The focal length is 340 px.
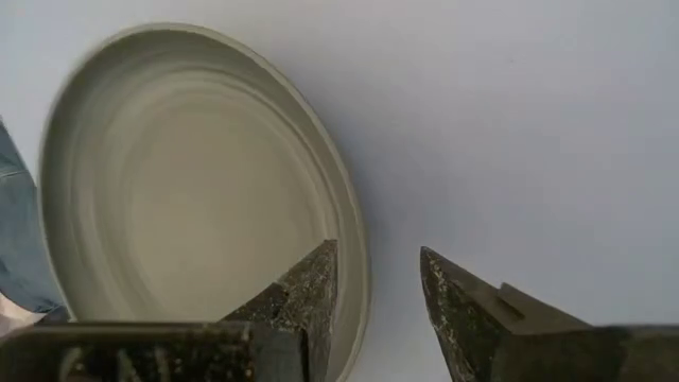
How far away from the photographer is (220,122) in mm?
171

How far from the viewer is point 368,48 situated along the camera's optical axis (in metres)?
0.139

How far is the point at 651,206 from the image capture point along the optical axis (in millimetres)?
113

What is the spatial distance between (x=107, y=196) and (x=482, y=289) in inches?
8.79

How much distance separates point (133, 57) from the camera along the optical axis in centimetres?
17.1

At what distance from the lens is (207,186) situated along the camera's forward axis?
182 millimetres

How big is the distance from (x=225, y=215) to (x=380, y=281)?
8.7cm

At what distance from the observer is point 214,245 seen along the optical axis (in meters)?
0.188

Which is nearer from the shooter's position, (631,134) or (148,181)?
(631,134)

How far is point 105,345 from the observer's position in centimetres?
3.6

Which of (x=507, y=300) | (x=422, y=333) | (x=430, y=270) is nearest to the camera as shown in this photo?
(x=507, y=300)

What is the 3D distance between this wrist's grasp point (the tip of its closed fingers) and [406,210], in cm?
4.2

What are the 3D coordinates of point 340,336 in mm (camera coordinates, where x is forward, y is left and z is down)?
(162, 0, 68)

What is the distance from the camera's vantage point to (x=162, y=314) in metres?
0.212

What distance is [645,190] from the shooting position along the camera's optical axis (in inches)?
4.44

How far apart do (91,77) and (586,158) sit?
0.762 feet

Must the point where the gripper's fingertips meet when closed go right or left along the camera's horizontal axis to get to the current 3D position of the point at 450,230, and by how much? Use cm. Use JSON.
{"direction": "right", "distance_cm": 3.4}

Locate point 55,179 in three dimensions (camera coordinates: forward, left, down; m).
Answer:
(0.207, 0.174, -0.008)

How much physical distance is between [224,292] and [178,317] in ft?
0.137

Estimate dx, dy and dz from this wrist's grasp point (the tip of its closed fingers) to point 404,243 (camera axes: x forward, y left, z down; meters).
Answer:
(0.039, -0.017, 0.003)

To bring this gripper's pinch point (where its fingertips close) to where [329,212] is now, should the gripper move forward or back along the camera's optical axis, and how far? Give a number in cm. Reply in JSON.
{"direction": "forward", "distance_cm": 4.7}

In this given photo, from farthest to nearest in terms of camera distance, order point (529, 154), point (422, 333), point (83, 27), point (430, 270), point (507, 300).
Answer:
point (83, 27) > point (422, 333) > point (529, 154) > point (430, 270) > point (507, 300)

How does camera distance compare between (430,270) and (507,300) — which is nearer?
(507,300)

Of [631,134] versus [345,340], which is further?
[345,340]

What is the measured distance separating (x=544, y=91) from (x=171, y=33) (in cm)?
16.0

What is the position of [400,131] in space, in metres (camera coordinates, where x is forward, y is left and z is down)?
(0.140, -0.024, -0.025)

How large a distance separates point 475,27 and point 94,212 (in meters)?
0.234
